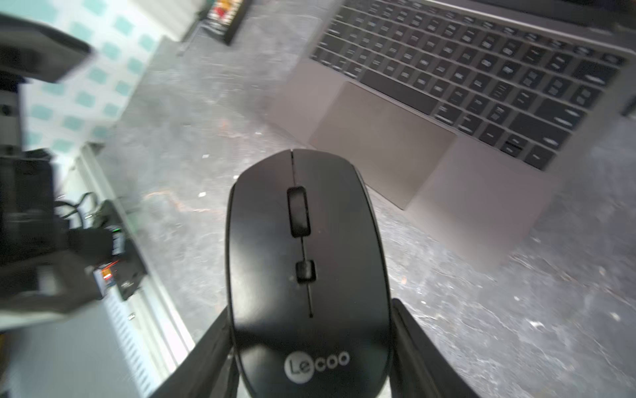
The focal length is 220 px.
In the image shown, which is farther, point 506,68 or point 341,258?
point 506,68

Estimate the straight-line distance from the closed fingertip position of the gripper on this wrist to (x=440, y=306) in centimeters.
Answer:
17.1

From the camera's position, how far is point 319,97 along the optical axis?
290 mm

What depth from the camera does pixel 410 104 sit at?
0.239 metres

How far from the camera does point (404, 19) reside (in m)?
0.255

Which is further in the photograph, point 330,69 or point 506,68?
point 330,69

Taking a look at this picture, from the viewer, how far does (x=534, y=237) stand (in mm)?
188

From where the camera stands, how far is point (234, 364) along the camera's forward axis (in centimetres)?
8.3

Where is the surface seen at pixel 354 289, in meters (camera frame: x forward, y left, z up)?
(0.077, -0.014, -0.031)

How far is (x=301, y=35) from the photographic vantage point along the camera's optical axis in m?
0.325

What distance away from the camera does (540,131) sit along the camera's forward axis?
0.191 meters

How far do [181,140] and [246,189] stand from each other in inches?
15.50

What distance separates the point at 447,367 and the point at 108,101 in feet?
2.479

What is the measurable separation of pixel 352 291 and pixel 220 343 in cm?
4.6

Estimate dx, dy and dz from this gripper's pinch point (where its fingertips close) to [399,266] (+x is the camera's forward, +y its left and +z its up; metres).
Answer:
(0.131, -0.088, -0.019)

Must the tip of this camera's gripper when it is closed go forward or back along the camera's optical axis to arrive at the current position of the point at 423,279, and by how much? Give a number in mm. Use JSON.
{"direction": "forward", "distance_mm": 121}

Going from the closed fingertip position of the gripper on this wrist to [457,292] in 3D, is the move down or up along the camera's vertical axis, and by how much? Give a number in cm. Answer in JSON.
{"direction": "down", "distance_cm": 3.4}

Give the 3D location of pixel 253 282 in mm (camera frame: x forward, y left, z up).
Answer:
(75, 20, -28)

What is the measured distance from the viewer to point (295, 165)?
3.39 inches

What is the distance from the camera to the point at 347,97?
27.3 centimetres

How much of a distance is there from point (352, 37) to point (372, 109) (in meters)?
0.096

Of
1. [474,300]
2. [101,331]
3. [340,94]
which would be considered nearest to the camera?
[474,300]

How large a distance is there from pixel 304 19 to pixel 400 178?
10.36 inches

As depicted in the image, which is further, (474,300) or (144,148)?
(144,148)

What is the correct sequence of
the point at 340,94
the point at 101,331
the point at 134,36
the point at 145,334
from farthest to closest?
the point at 134,36
the point at 101,331
the point at 145,334
the point at 340,94

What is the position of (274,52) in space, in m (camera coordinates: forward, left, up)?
(0.343, 0.059, 0.202)

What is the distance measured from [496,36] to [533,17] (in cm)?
3.0
